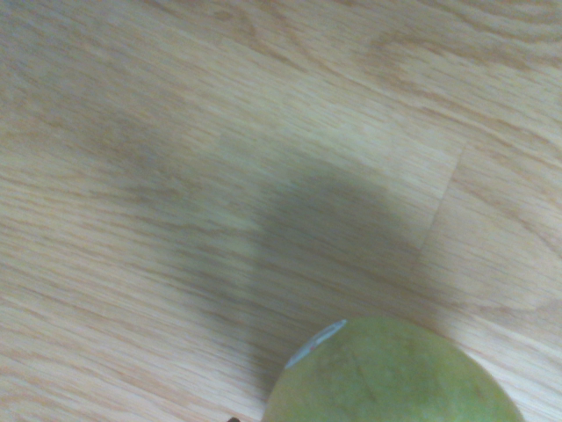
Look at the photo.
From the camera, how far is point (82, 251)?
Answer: ~18.7 centimetres.
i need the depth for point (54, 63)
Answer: ~17.9 centimetres.
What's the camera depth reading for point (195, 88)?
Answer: ~18.0 centimetres.
